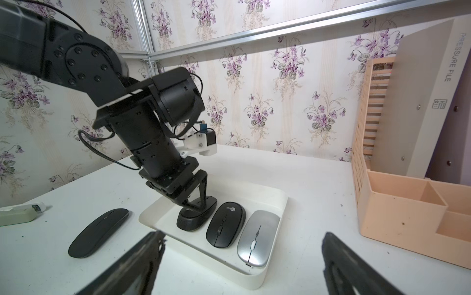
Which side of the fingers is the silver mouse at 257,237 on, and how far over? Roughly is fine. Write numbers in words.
Three centimetres right.

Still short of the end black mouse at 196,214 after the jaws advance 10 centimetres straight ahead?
Yes.

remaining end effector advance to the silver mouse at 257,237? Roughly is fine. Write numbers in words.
Thirteen centimetres.

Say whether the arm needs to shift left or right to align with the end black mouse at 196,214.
Left.

